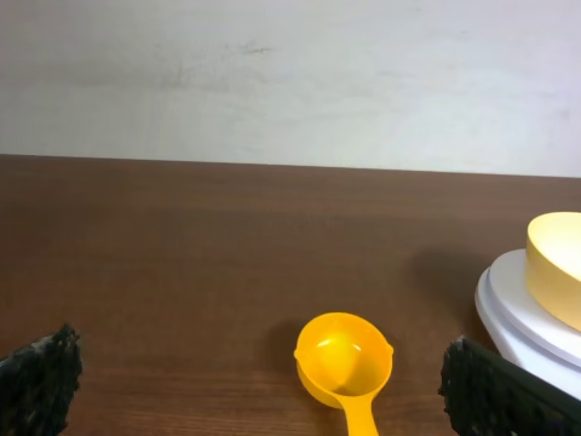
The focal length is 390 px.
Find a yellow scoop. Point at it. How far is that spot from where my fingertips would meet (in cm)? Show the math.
Where the fingertips would meet: pixel (264, 357), depth ≈ 9.5 cm
Yellow scoop: pixel (344, 351), depth ≈ 29.4 cm
Ahead = object depth - fingertip depth = 29.4 - 9.5 = 19.9 cm
Right of the fingertips ≈ 5.8 cm
Down from the fingertips ≈ 6.6 cm
Distance = √(ahead² + right² + down²) = √(19.9² + 5.8² + 6.6²) = 21.8 cm
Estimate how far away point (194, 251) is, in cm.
41.9
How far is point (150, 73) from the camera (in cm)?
56.5
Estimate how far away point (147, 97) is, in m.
0.583
